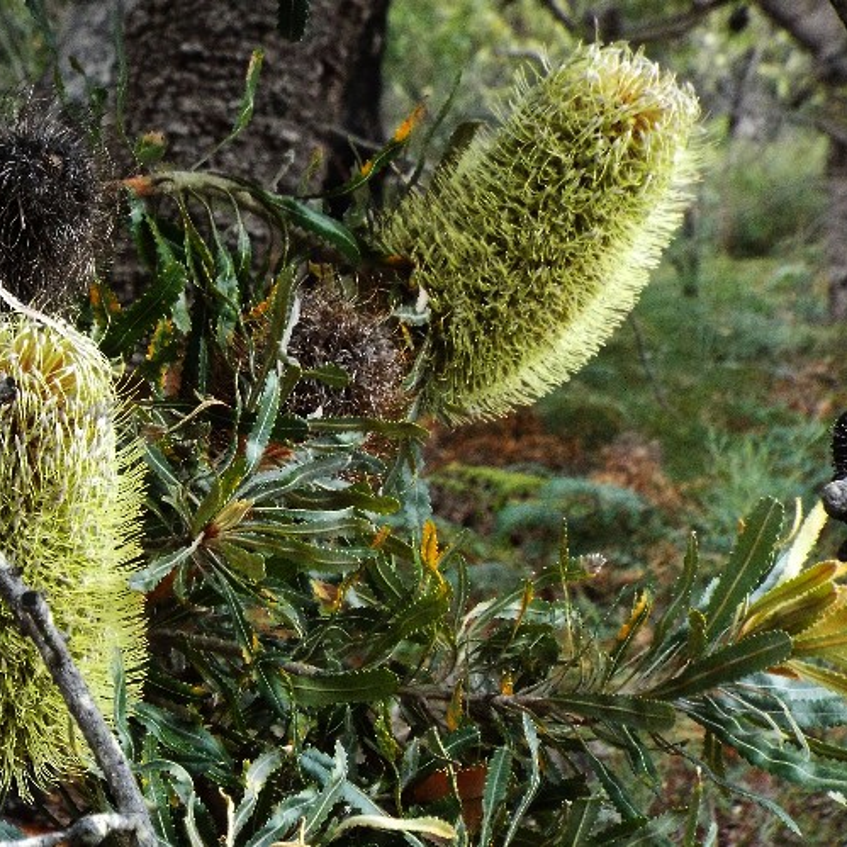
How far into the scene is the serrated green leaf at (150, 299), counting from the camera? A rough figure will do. 62 cm.
